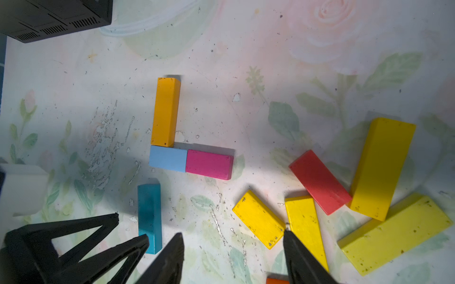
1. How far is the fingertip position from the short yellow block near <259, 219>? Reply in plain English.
0.102 m in a straight line.
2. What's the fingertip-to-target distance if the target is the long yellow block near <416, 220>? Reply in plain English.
0.179 m away.
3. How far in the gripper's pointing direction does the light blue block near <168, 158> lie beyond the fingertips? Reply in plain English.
Roughly 0.128 m.
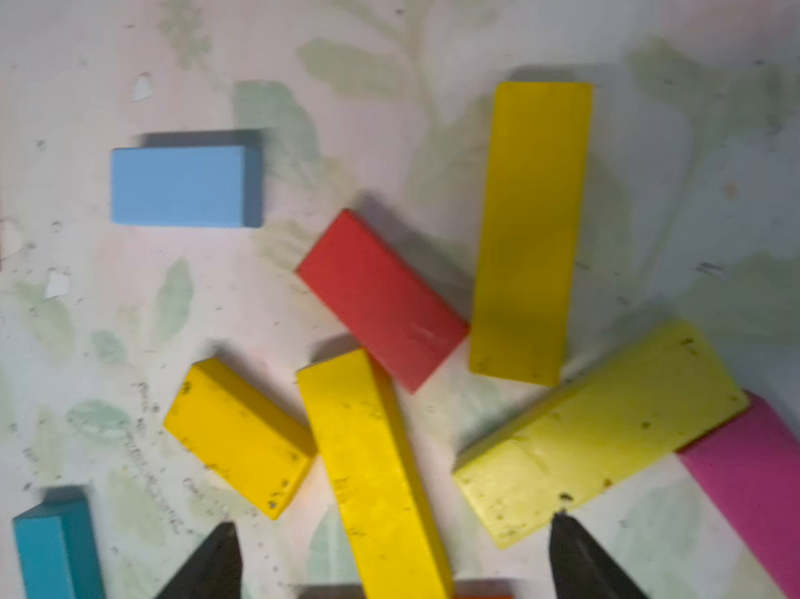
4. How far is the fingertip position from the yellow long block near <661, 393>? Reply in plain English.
0.099 m in a straight line.
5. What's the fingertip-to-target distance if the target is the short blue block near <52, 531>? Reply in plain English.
0.193 m away.
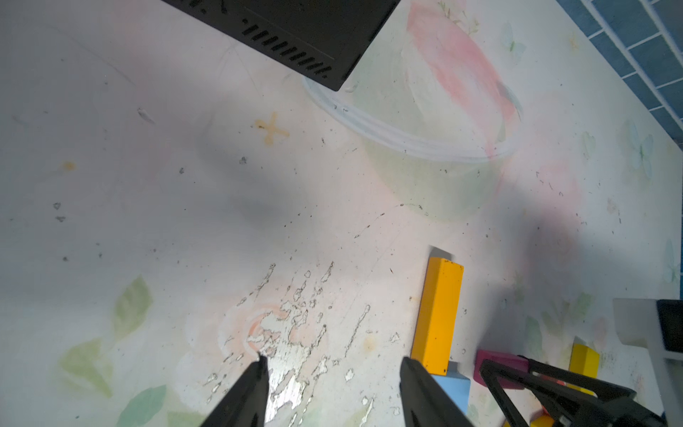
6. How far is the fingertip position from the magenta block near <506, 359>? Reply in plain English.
0.232 m in a straight line.
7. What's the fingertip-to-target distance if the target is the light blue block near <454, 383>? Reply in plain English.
0.169 m away.
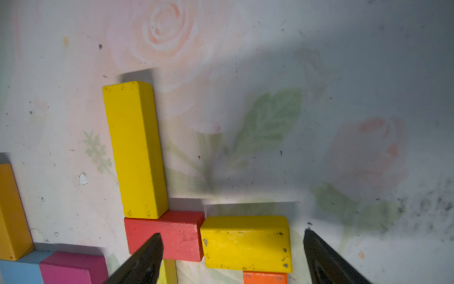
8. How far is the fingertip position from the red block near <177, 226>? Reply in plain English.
0.041 m in a straight line.
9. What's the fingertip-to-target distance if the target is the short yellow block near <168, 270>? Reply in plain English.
0.072 m away.
